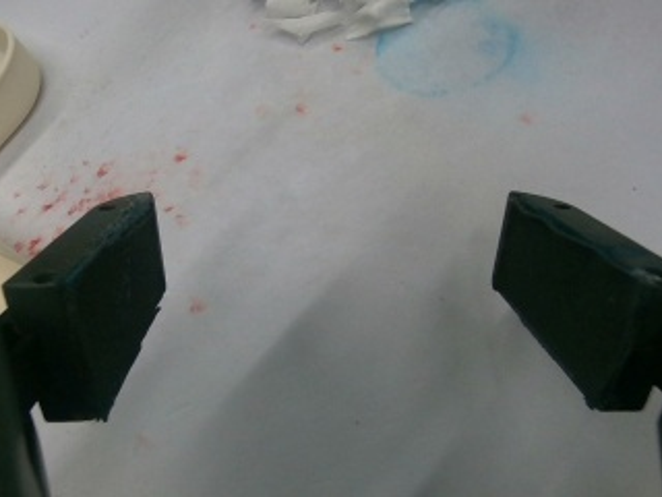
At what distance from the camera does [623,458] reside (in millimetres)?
94

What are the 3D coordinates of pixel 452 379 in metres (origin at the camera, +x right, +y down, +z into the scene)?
(0.028, 0.031, 0.107)

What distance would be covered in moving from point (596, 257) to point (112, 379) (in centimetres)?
8.4

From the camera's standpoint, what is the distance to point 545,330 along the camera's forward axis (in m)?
0.086

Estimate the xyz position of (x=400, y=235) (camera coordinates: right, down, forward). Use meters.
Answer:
(0.019, -0.004, 0.126)

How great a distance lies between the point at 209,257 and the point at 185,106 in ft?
0.223

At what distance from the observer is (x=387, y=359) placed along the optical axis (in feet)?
0.368

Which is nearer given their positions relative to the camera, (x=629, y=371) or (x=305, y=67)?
(x=629, y=371)

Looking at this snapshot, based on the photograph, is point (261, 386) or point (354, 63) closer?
point (261, 386)

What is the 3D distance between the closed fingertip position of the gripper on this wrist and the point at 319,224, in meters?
0.025

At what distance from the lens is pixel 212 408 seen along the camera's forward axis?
0.116m

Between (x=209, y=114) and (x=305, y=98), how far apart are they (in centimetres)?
3.6

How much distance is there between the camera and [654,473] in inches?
3.62

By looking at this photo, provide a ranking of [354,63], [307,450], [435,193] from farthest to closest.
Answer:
[354,63] > [435,193] > [307,450]

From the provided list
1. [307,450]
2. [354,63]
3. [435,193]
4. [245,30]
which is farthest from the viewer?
[245,30]

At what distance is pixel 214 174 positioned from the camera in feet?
0.492

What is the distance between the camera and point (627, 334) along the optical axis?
0.070 metres

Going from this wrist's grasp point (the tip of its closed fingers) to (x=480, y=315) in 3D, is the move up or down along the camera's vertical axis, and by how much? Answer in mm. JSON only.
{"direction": "down", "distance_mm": 21}

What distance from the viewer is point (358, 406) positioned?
109 mm

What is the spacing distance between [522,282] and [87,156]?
6.27 inches

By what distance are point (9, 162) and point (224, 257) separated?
116 mm

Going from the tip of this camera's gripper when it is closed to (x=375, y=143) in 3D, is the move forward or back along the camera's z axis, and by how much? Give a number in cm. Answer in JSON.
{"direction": "forward", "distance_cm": 3.3}

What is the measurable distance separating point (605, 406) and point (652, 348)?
0.041ft

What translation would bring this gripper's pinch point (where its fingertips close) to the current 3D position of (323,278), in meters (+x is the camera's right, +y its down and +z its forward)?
(-0.001, 0.013, 0.017)

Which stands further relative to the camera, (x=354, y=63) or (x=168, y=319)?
(x=354, y=63)

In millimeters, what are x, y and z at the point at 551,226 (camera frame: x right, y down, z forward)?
(39, -4, 82)

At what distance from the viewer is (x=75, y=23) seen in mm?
213
